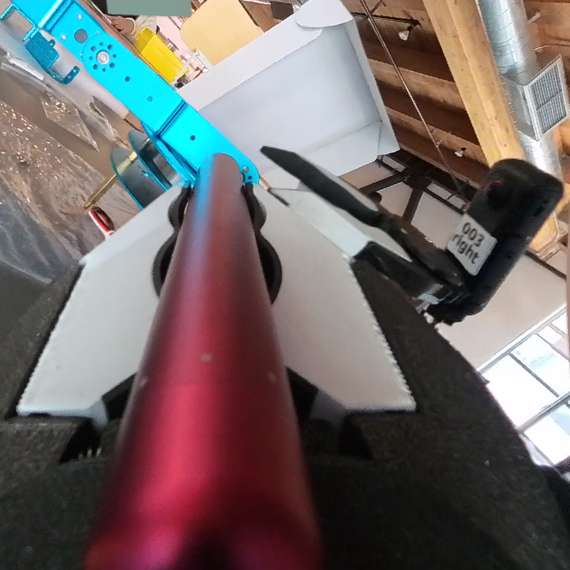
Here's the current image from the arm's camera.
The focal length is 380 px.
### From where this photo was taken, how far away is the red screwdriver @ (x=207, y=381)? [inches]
About 2.2 inches.

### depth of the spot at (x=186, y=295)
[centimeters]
About 7.1 centimeters.

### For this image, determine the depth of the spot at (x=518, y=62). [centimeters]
About 305.8 centimeters.

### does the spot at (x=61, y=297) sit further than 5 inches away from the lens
No.

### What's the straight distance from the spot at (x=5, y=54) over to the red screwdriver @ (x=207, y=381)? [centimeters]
About 43.5 centimeters.

